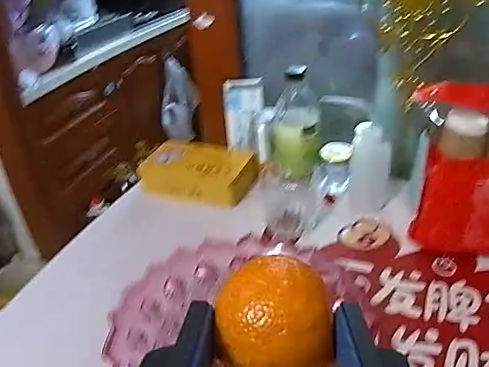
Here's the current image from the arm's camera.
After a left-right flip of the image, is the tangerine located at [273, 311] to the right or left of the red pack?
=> Right.
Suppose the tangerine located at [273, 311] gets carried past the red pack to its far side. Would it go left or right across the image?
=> Right.
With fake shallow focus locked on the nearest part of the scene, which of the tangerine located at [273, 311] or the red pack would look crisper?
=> The tangerine.
